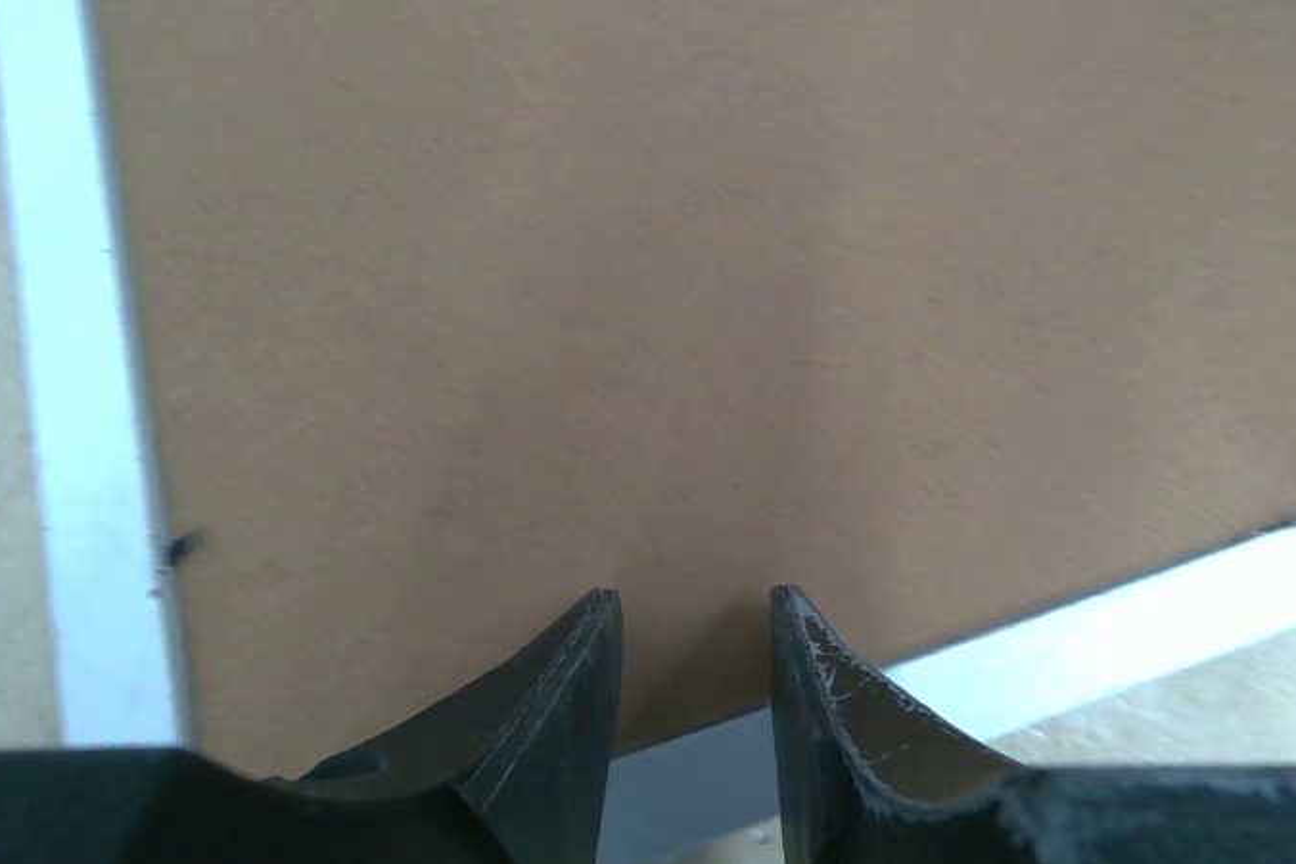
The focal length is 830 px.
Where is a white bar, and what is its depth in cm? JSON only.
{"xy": [110, 592], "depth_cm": 14.7}
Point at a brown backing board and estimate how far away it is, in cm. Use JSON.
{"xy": [911, 305], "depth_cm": 17.8}
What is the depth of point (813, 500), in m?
0.164
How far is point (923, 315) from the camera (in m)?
0.178
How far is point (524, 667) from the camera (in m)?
0.102
